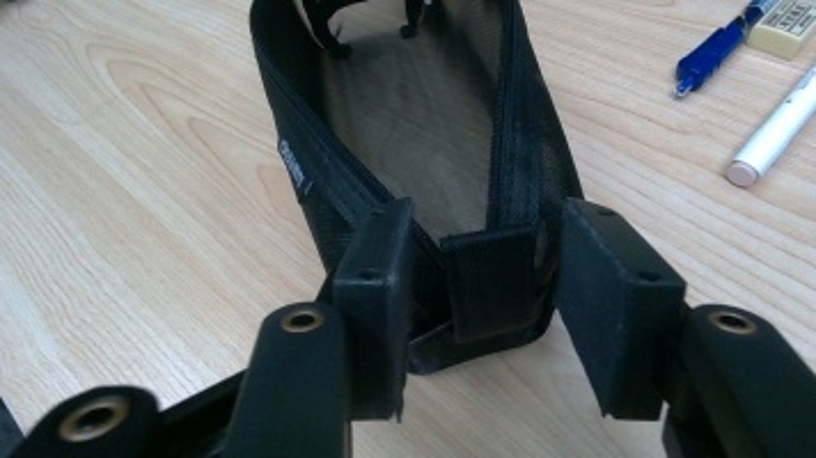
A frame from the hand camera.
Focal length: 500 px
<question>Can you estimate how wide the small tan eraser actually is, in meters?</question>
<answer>The breadth of the small tan eraser is about 0.022 m.</answer>
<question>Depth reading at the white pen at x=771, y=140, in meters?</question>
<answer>The white pen at x=771, y=140 lies at roughly 0.202 m from the camera.</answer>
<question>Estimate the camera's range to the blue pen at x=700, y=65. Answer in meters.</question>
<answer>The range from the camera to the blue pen at x=700, y=65 is 0.235 m.</answer>
